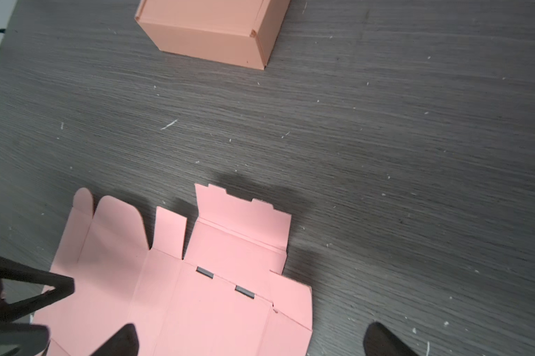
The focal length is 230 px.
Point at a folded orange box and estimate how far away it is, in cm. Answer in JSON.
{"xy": [213, 23], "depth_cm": 22.4}
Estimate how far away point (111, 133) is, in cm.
30.3
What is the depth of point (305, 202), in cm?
21.2
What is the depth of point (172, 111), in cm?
27.7
